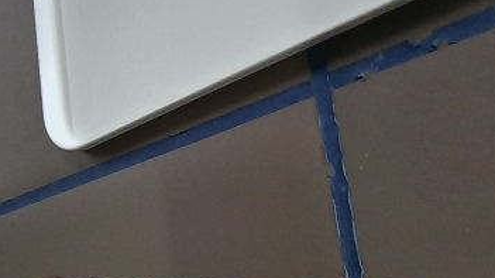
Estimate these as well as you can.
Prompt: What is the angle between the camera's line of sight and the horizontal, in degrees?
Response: approximately 53 deg

